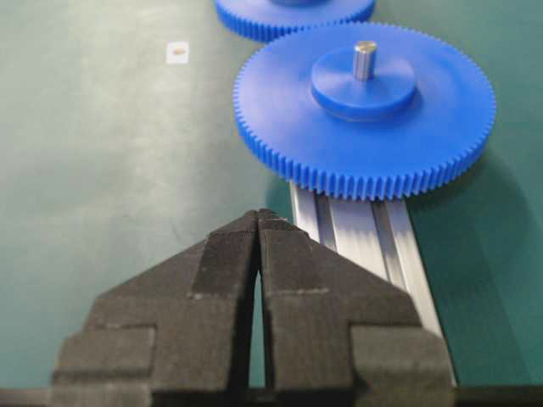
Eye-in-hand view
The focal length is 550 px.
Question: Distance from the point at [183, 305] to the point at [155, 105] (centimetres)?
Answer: 34.6 centimeters.

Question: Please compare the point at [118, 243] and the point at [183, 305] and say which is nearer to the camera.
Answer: The point at [183, 305].

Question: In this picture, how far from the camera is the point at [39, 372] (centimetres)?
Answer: 27.0 centimeters.

